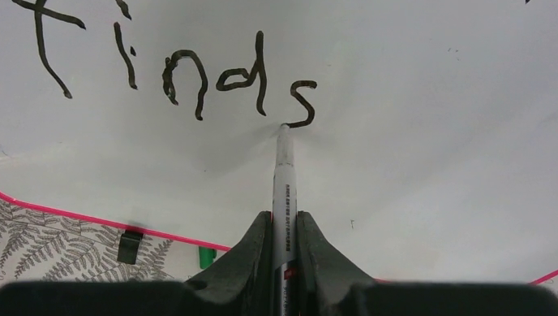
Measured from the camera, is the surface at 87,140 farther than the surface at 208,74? Yes
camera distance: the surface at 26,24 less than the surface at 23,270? Yes
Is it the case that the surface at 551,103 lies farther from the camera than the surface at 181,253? No
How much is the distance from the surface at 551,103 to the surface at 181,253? 25.8 cm
